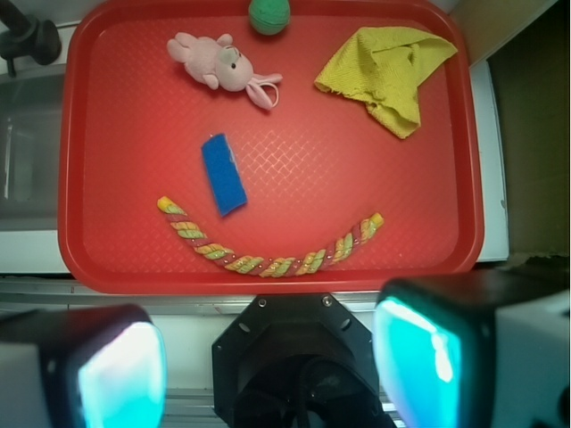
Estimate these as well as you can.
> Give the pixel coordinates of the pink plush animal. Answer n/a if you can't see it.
<223, 63>
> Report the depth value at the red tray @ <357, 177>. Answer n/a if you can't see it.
29.4 cm.
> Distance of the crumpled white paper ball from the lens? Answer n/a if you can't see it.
n/a
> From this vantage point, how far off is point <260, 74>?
29.7 cm.
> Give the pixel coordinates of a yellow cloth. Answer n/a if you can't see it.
<383, 67>
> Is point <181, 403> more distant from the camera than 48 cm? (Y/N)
N.
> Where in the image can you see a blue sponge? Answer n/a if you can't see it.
<223, 174>
